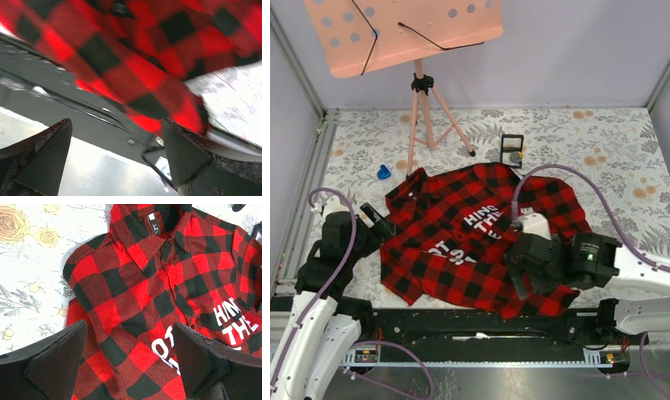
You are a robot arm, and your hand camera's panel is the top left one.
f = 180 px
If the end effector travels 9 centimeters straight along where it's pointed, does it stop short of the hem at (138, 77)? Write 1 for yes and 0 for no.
0
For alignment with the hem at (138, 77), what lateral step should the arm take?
right: 2.3 centimeters
